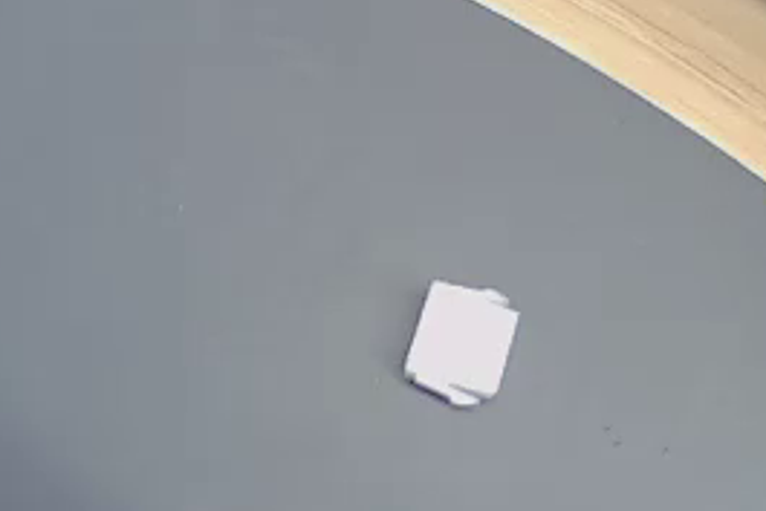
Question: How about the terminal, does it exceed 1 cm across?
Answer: yes

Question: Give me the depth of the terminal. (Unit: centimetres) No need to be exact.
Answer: 21 cm

